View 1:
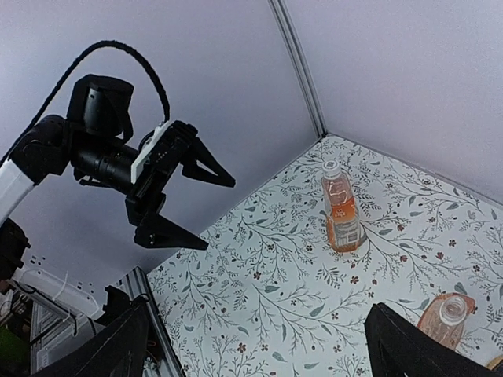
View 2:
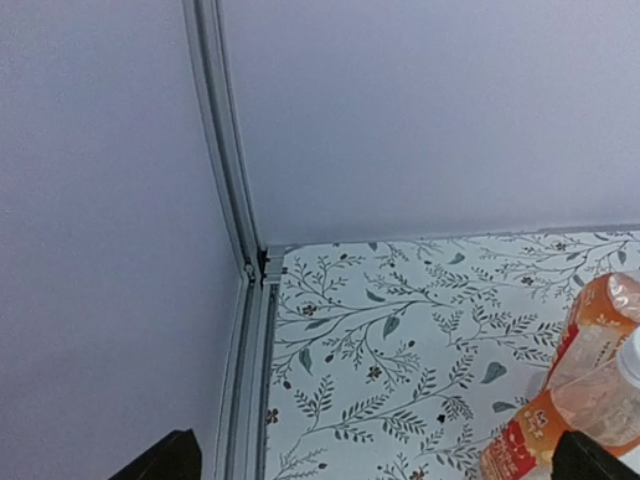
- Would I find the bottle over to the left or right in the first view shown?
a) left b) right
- b)
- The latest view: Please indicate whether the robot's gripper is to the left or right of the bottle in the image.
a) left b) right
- a)
